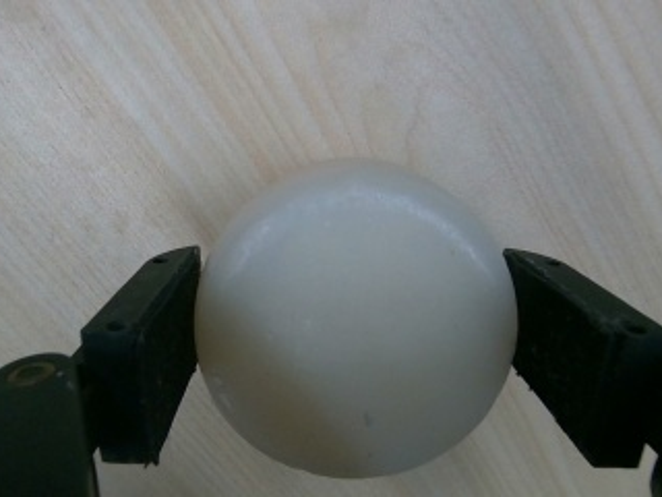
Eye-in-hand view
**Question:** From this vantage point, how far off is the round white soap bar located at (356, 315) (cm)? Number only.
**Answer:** 7.6

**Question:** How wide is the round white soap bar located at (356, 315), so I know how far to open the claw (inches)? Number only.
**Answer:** 2.3

